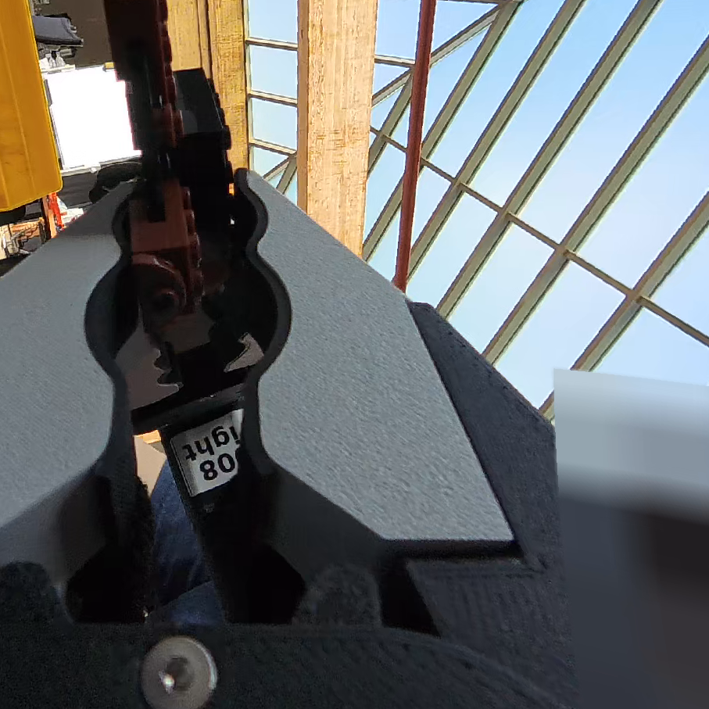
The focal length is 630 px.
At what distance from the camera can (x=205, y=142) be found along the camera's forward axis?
0.11 metres

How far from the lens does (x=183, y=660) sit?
5.6cm

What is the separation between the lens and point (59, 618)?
5.8 centimetres

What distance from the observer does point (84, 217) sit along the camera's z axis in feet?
0.34
